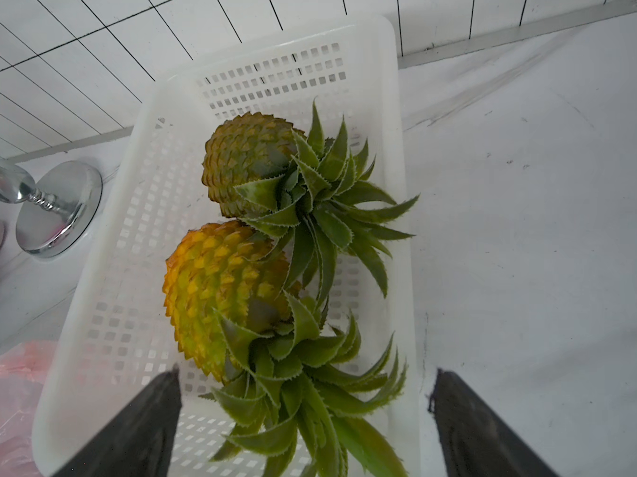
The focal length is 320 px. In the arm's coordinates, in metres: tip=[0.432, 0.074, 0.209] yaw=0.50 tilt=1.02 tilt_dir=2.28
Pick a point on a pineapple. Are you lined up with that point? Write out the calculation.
Pineapple: at (288, 181)
Where the gripper would land if lowered straight down: (353, 396)
Error right in the image ~ -0.035 m
Error up in the image ~ 0.119 m
Image right, in the arm's axes = (cos(yaw), sin(yaw)) = (cos(0.50), sin(0.50)) = (0.878, 0.479)
Image up, in the arm's axes = (-sin(yaw), cos(yaw)) = (-0.479, 0.878)
Move = error right * image right + error up * image up = -0.035 * (0.878, 0.479) + 0.119 * (-0.479, 0.878) = (-0.088, 0.088) m
New position = tip + move = (0.432, 0.074) + (-0.088, 0.088) = (0.344, 0.162) m
Distance to move = sqrt((-0.088)**2 + 0.088**2) = 0.124 m
Lined up (within 0.02 m)? 0.124 >= 0.02, so no
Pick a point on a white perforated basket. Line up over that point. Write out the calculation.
White perforated basket: at (332, 62)
Where the gripper would land if lowered straight down: (353, 396)
Error right in the image ~ -0.009 m
Error up in the image ~ 0.276 m
Image right, in the arm's axes = (cos(yaw), sin(yaw)) = (cos(0.50), sin(0.50)) = (0.878, 0.479)
Image up, in the arm's axes = (-sin(yaw), cos(yaw)) = (-0.479, 0.878)
Move = error right * image right + error up * image up = -0.009 * (0.878, 0.479) + 0.276 * (-0.479, 0.878) = (-0.140, 0.238) m
New position = tip + move = (0.432, 0.074) + (-0.140, 0.238) = (0.292, 0.312) m
Distance to move = sqrt((-0.140)**2 + 0.238**2) = 0.276 m
Lined up to begin with (within 0.02 m)? 0.276 >= 0.02, so no
